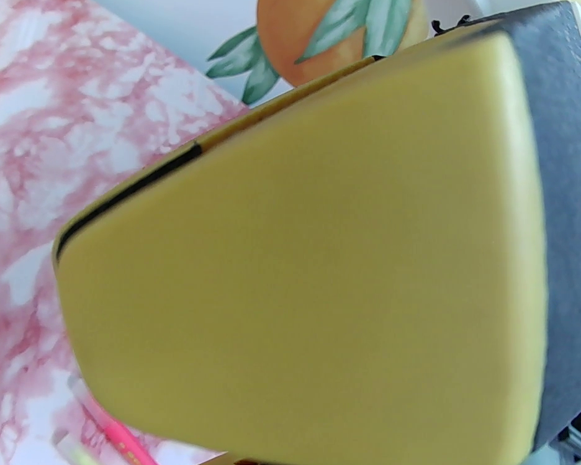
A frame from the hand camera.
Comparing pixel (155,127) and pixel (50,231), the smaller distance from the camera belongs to pixel (50,231).
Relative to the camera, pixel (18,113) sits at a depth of 33.5 cm.
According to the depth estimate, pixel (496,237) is 2.5 cm from the camera.
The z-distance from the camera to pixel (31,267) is 27.1 cm.
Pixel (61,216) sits 31.1 cm from the camera.
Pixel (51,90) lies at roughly 37.8 cm from the camera.
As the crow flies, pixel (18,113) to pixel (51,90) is 5.7 cm.
